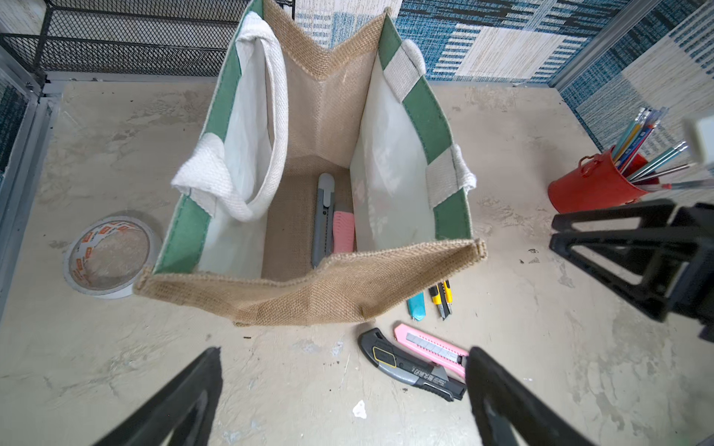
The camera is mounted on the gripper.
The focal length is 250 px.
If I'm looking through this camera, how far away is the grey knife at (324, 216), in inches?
15.1 inches

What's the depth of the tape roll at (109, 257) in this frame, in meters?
0.315 meters

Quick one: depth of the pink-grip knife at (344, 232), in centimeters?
37.7 centimeters

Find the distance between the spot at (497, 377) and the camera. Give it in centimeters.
6.9 centimeters

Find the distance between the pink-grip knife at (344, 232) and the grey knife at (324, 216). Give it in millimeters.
39 millimeters

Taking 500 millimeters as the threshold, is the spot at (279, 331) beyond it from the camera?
no

